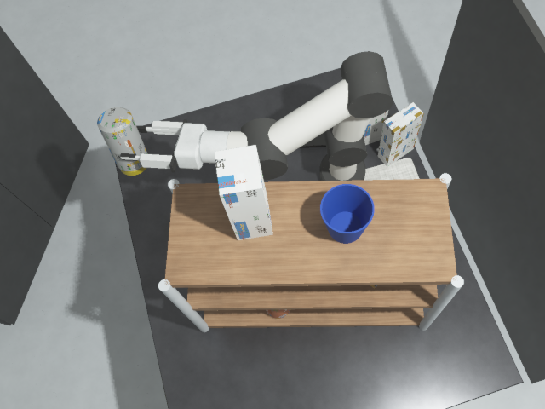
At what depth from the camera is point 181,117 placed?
1602 millimetres

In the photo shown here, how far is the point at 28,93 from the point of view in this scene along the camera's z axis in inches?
74.91

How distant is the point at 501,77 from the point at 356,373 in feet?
2.68

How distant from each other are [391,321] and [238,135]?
548mm

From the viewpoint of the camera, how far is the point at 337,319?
1329 millimetres

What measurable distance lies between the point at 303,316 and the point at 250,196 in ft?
1.78

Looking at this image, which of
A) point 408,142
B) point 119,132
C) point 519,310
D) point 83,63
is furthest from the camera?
point 83,63

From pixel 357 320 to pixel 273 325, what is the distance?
0.19 m

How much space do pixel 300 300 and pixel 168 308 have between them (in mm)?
378

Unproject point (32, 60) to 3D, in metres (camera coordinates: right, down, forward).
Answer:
(-1.035, -0.624, 2.546)

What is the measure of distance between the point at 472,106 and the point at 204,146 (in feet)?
2.91

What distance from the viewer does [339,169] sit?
1.40 metres

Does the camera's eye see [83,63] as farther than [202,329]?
Yes

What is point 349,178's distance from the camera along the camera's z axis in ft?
4.75

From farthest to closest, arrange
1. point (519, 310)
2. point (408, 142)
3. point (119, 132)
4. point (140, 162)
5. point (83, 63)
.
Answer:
point (83, 63) > point (519, 310) > point (408, 142) > point (140, 162) > point (119, 132)

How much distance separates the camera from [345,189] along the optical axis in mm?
986

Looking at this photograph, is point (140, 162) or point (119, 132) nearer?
point (119, 132)

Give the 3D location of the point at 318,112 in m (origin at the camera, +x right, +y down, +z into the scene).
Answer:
(0.091, -0.181, 1.130)

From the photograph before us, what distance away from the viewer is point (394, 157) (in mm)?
1465

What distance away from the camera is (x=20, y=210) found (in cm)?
198.1

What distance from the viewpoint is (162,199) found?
150.7cm

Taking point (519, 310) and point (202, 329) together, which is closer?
point (202, 329)

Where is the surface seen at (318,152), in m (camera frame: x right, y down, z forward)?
(0.122, -0.136, 1.524)
